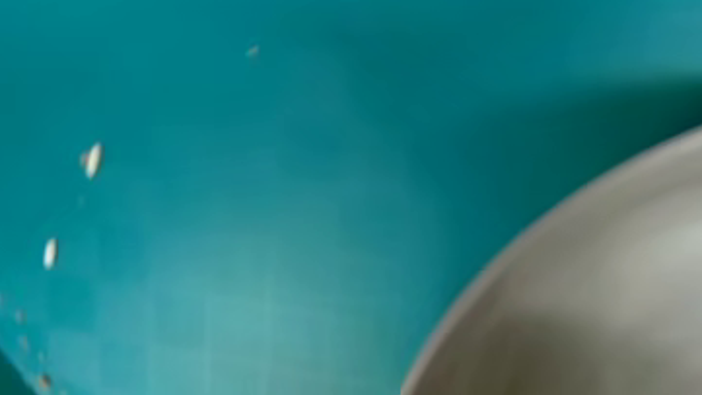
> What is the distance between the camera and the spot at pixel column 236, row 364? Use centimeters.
12.9
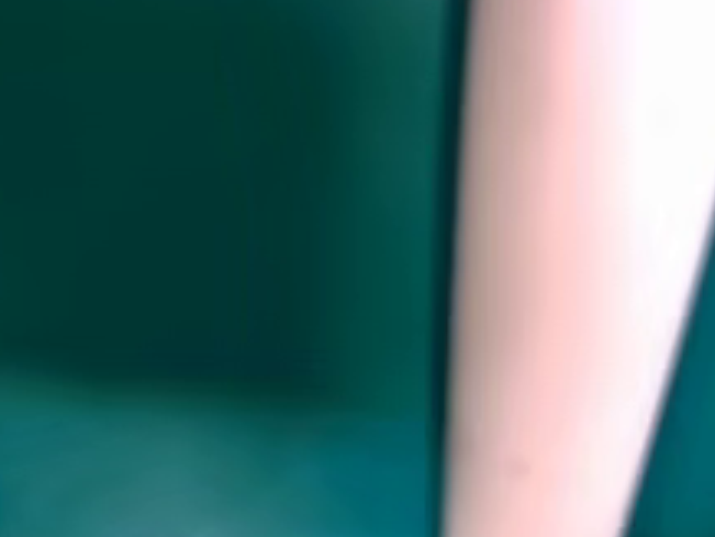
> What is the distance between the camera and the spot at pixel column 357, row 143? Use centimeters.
9.5
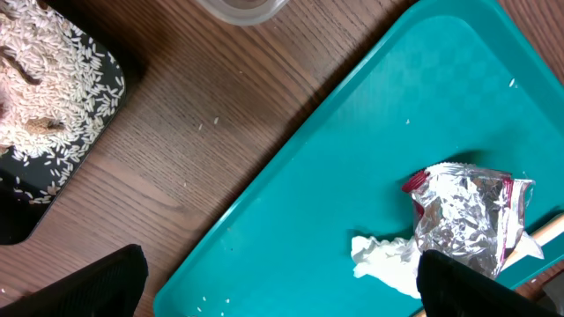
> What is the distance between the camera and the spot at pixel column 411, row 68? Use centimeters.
21.5
